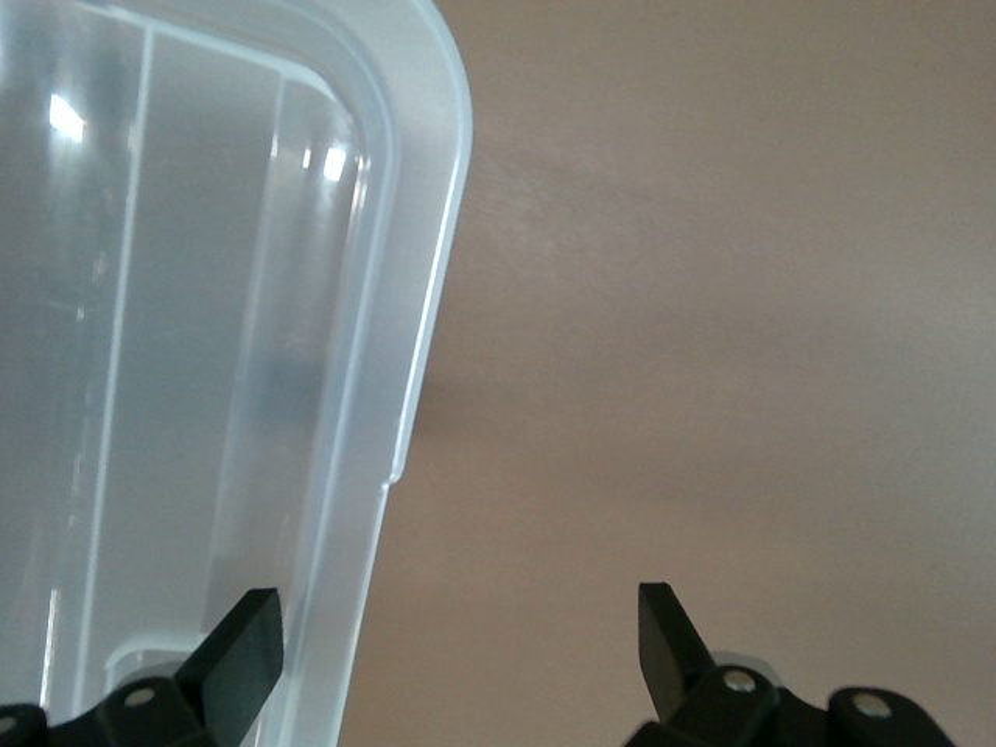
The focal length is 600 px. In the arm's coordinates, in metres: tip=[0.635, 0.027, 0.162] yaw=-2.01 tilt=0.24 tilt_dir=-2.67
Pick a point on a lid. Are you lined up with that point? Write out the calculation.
Lid: pixel (389, 405)
Spot straight below the gripper: (420, 414)
Error right in the picture ≈ -0.016 m
Error up in the picture ≈ 0.046 m
Picture right, in the arm's axes = (cos(yaw), sin(yaw)) = (cos(-2.01), sin(-2.01)) = (-0.425, -0.905)
Picture up, in the arm's axes = (-sin(yaw), cos(yaw)) = (0.905, -0.425)
Move = error right × picture right + error up × picture up = -0.016 × (-0.425, -0.905) + 0.046 × (0.905, -0.425) = (0.048, -0.005) m
Target = tip + move = (0.635, 0.027) + (0.048, -0.005) = (0.683, 0.022) m
Distance to move = √(0.048² + (-0.005)²) = 0.048 m
Lined up (within 0.02 m)? 0.048 ≥ 0.02, so no
